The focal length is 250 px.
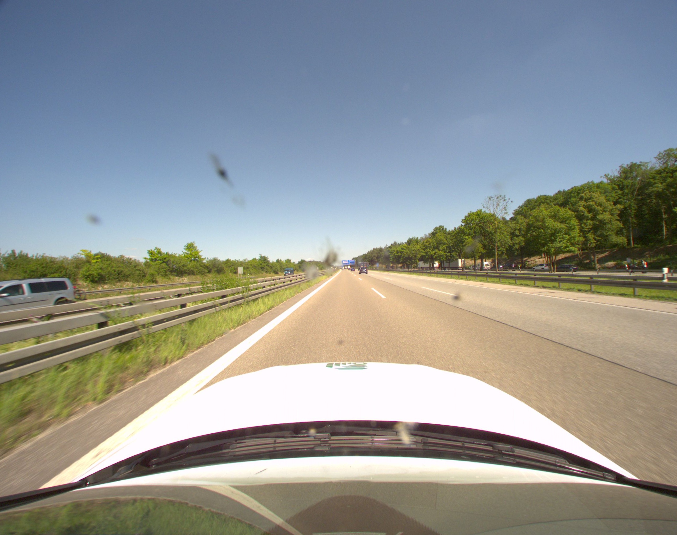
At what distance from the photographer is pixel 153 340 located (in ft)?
14.4

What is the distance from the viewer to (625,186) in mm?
54920

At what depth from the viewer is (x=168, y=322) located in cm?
506

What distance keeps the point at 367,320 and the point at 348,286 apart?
12.9 m

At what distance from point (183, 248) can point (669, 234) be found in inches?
4052

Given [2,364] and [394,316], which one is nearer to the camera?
[2,364]

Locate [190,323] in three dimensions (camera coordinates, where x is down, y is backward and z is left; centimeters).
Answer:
(129, -580, 349)

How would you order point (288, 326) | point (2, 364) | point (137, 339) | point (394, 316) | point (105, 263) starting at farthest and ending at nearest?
1. point (105, 263)
2. point (394, 316)
3. point (288, 326)
4. point (137, 339)
5. point (2, 364)

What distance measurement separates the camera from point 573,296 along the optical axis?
11.6m

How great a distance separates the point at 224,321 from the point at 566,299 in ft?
43.0

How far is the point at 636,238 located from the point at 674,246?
20.5 m

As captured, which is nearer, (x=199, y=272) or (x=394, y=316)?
(x=394, y=316)

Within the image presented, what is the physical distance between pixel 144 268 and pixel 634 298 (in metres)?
51.9

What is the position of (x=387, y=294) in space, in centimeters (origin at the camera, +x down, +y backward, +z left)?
(152, -1393, -246)

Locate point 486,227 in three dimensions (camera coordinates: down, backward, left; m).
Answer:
(-6.83, -45.56, -25.76)

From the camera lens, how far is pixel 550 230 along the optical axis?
29.7 meters

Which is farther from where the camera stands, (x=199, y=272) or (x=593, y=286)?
(x=199, y=272)

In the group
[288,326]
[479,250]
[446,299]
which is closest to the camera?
[288,326]

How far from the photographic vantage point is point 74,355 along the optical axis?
3.32m

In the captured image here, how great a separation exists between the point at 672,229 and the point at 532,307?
76.5 metres

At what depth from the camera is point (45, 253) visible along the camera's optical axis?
2868 cm

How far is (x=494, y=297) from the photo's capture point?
37.6ft

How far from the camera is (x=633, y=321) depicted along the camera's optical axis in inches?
250
